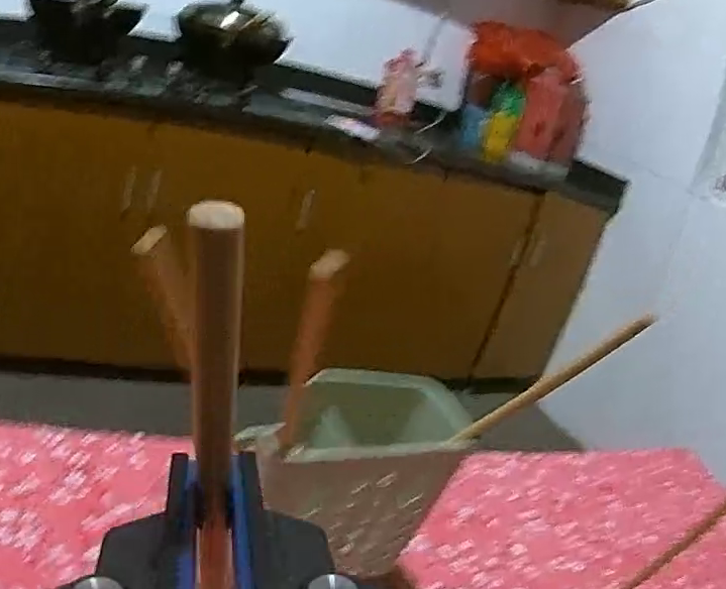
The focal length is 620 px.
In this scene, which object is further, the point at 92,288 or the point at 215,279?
the point at 92,288

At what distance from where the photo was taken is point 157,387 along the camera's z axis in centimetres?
158.5

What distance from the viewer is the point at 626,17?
2022 mm

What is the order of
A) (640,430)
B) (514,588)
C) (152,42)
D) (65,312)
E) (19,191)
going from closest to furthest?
(514,588)
(19,191)
(65,312)
(152,42)
(640,430)

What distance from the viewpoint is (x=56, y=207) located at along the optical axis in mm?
1264

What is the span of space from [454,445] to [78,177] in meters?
1.195

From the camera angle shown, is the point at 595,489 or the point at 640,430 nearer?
the point at 595,489

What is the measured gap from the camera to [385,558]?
38.1 cm

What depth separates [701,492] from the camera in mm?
725

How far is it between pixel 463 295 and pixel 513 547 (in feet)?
4.760

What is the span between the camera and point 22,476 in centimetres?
36.9

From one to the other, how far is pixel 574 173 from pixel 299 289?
1209 millimetres

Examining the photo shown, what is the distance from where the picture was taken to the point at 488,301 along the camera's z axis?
1.982 m

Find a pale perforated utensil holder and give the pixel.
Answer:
[357,481]

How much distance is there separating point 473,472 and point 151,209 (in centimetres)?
105.6

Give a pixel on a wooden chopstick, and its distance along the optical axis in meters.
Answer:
[216, 350], 0.088 meters

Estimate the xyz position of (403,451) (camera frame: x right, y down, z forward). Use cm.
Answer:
(2.3, 8.0, 31.6)

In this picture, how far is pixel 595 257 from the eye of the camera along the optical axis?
7.035ft

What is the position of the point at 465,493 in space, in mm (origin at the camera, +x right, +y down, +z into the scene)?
(101, 180, 551)
